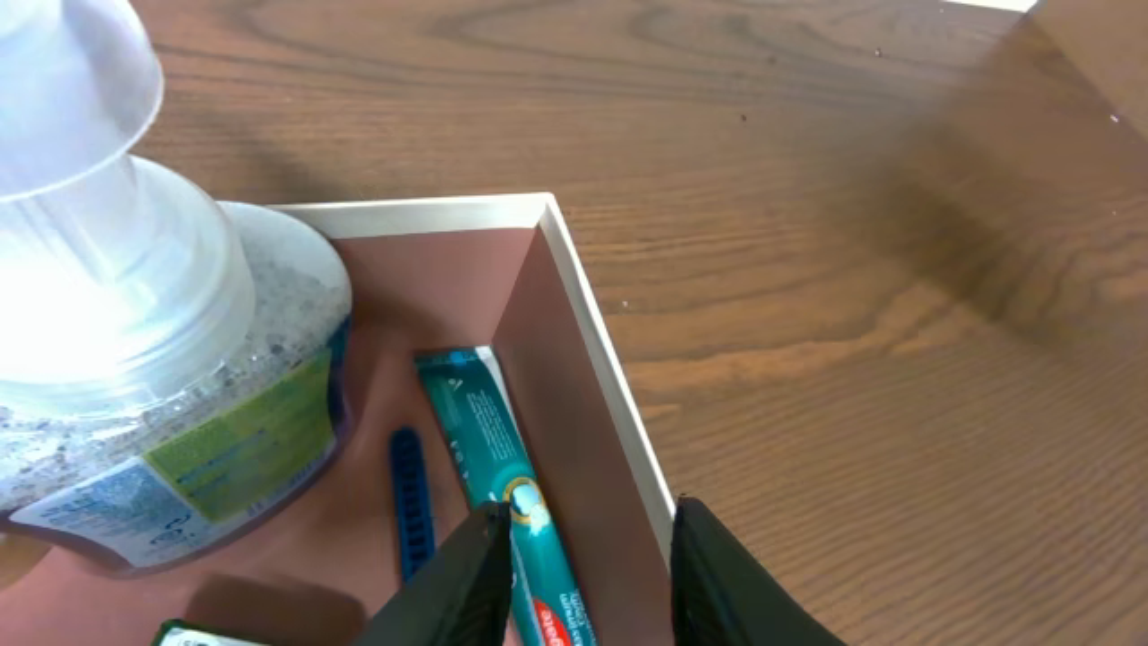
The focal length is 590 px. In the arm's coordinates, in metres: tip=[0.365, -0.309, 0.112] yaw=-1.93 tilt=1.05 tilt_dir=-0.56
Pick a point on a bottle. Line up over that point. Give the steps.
Bottle: pixel (176, 293)
Where the gripper would land: (454, 609)
Gap right in the image ≈ -0.065 m
Gap up in the image ≈ 0.028 m
Image right, in the arm's axes = (cos(yaw), sin(yaw)) = (cos(-1.93), sin(-1.93)) = (-0.352, -0.936)
Image up, in the arm's axes = (-sin(yaw), cos(yaw)) = (0.936, -0.352)
Move = gap right · image right + gap up · image up = -0.065 · (-0.352, -0.936) + 0.028 · (0.936, -0.352) = (0.049, 0.051) m
New position = tip + move = (0.365, -0.309) + (0.049, 0.051) = (0.414, -0.258) m
Distance to move = √(0.049² + 0.051²) = 0.071 m
Lined up to begin with (within 0.02 m)? 0.071 ≥ 0.02, so no
